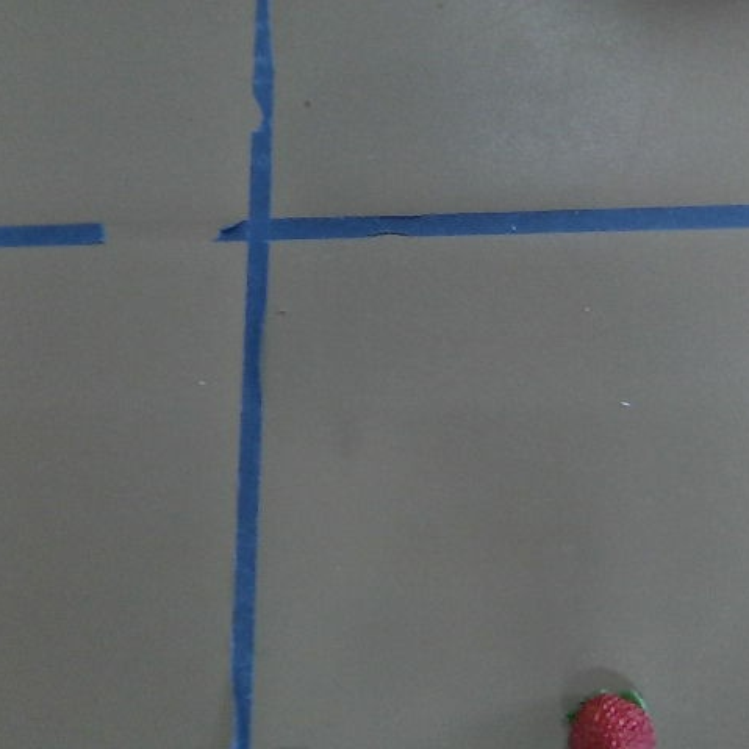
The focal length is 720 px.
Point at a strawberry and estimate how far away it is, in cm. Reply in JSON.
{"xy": [609, 721], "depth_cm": 27.1}
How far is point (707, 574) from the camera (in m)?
0.297
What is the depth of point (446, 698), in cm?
29.9
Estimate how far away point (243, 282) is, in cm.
32.0
